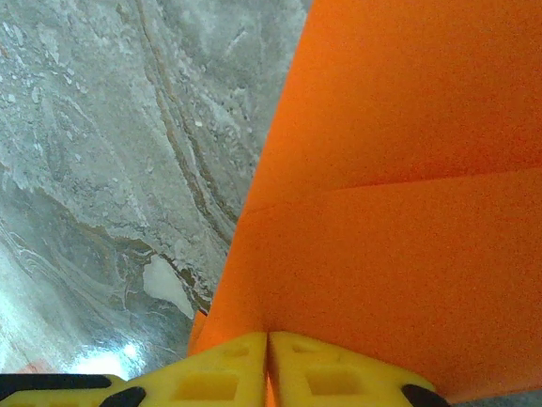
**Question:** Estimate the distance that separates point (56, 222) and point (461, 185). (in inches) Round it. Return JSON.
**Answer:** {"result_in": 5}

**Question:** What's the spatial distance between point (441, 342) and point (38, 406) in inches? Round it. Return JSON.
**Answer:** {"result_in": 4}

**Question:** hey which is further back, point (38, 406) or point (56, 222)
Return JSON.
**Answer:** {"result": "point (56, 222)"}

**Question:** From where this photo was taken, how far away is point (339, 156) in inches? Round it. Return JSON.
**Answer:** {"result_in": 3}

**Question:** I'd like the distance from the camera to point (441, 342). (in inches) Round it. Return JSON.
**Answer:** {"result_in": 3}

